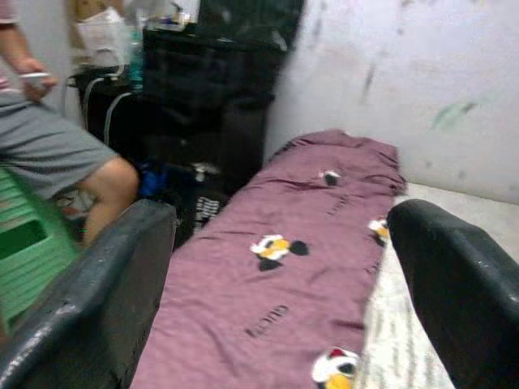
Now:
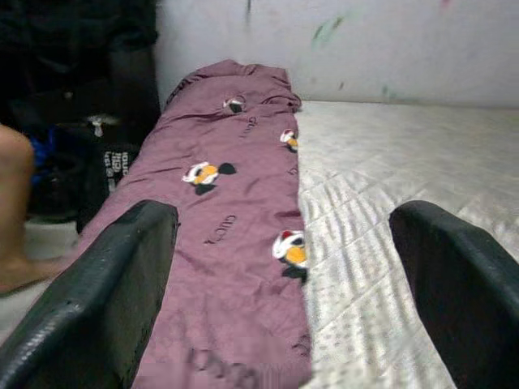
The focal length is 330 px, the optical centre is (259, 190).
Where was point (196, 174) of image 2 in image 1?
[266, 246]
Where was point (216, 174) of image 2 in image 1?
[286, 252]
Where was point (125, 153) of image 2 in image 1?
[217, 202]
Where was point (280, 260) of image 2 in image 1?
[319, 385]
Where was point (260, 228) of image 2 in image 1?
[308, 334]
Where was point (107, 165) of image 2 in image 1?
[198, 209]
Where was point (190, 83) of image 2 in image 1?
[294, 146]
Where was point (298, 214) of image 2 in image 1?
[361, 327]
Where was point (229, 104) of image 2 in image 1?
[325, 176]
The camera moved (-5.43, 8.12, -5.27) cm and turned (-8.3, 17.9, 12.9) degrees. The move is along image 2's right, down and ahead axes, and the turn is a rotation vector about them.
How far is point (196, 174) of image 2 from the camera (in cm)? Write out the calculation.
Match in image 1: (266, 246)
Lens distortion: small
Without the rotation = (266, 246) rotated by (8.3, -17.9, -12.9) degrees = (169, 208)
Shift in y = 208 - 174 = 34 px
Pixels from centre = 208 - 190 = 18 px
Depth = (focal length · move down - pixels from centre · move ahead) / shift = (330 · 8.12 - 18 · (-5.27)) / 34 = (2679.6 - (-94.86)) / 34 = 2774.46 / 34 = 81.6 cm
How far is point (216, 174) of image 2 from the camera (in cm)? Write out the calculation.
Match in image 1: (286, 252)
Lens distortion: small
Without the rotation = (286, 252) rotated by (8.3, -17.9, -12.9) degrees = (191, 208)
Shift in y = 208 - 174 = 34 px
Pixels from centre = 208 - 190 = 18 px
Depth = (focal length · move down - pixels from centre · move ahead) / shift = (330 · 8.12 - 18 · (-5.27)) / 34 = (2679.6 - (-94.86)) / 34 = 2774.46 / 34 = 81.6 cm
